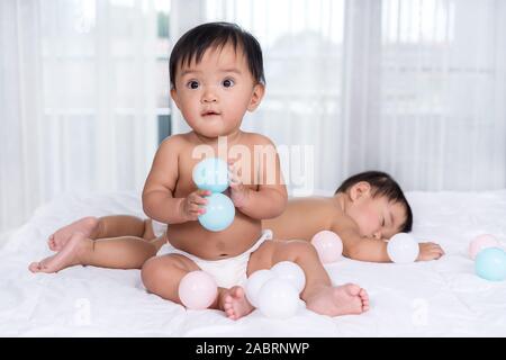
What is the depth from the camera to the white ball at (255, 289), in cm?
124.2
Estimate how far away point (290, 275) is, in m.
1.323
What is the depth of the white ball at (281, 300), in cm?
117.8
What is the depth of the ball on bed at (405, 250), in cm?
162.4
